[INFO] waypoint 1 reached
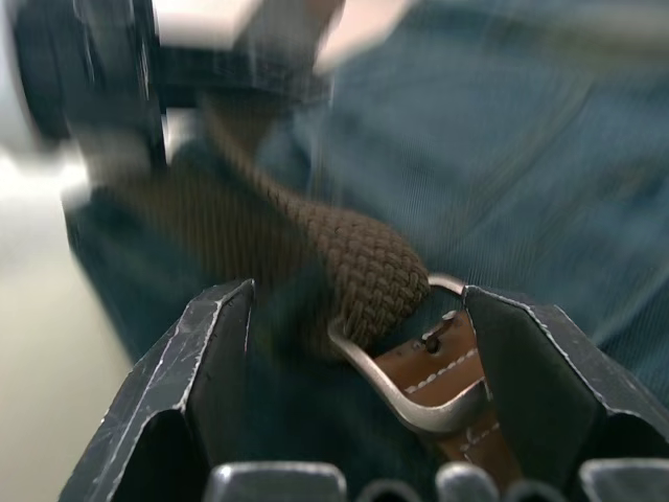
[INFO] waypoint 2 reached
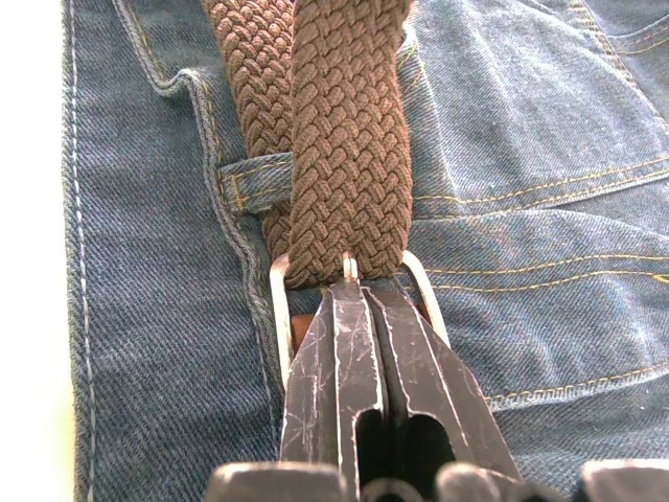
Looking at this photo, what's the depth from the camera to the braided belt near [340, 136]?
0.096 m.
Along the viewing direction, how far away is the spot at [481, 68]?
0.173 m.
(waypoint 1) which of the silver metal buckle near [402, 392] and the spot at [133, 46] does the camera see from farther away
The spot at [133, 46].
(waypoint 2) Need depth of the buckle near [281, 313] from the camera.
0.098 m.
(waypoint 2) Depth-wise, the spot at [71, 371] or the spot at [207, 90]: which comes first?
The spot at [71, 371].
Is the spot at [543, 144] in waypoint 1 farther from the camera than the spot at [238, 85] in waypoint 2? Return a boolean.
True
